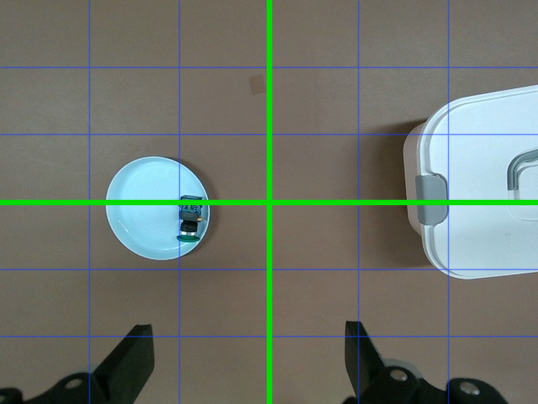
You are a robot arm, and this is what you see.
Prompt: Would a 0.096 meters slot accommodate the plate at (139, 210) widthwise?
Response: no

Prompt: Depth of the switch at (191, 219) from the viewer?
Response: 0.554 meters

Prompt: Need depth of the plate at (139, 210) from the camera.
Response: 0.591 meters

